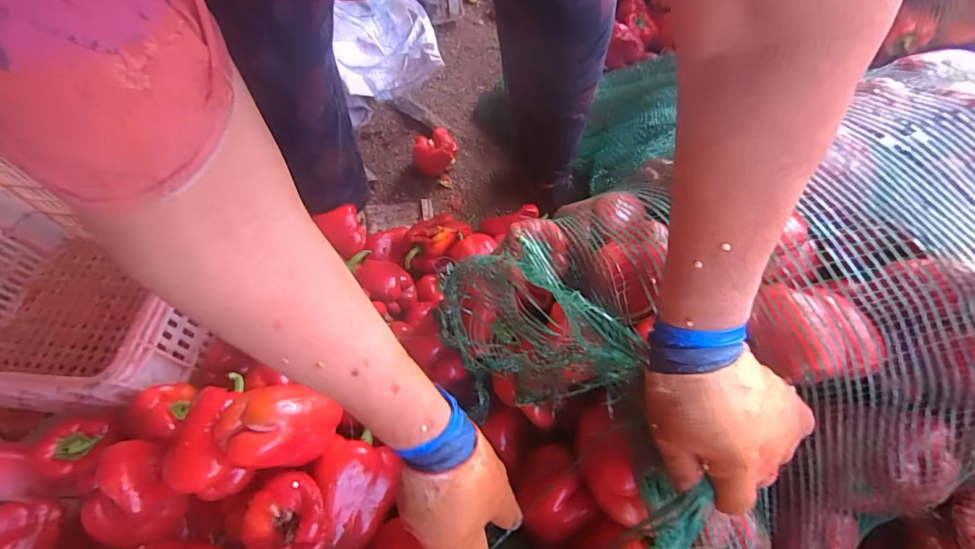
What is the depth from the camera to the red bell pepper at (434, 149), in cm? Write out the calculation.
Edge pixels: (436, 127), (436, 177)
Physical size across the view ≈ 11.0 cm
Size in the image = 177 - 127 = 50 px
Focal length ≈ 440 px
Depth = focal length * physical size / size in the image = 440 * 11.0 / 50 = 96.8 cm
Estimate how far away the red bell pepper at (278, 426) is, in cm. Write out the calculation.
Edge pixels: (213, 430), (342, 417)
Physical size across the view ≈ 12.4 cm
Size in the image = sqrt((342 - 213)^2 + (430 - 417)^2) = 130 px
Depth = focal length * physical size / size in the image = 440 * 12.4 / 130 = 42.0 cm
